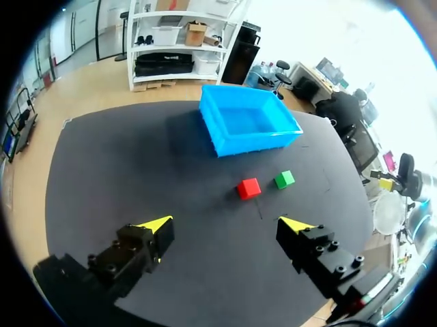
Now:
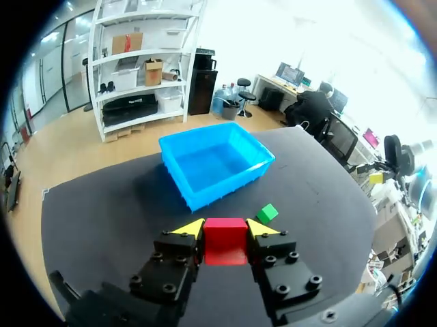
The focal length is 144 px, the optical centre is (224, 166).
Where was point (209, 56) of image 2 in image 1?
[254, 31]
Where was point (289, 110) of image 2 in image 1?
[321, 104]
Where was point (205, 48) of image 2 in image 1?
[251, 23]
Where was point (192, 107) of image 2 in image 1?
[226, 75]
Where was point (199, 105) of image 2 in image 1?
[234, 75]
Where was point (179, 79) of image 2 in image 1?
[220, 45]
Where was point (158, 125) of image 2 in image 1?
[189, 84]
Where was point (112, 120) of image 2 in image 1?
[144, 71]
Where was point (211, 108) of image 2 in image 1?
[245, 81]
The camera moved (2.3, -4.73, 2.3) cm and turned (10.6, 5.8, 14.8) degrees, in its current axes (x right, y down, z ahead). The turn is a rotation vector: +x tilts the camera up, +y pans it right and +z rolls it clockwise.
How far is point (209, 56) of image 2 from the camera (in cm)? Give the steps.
In image 1: (254, 31)
Lens distortion: too large to triangulate
Estimated depth ≈ 152.1 cm
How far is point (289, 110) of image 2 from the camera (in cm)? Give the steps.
In image 1: (321, 104)
Lens distortion: too large to triangulate
Estimated depth ≈ 163.2 cm
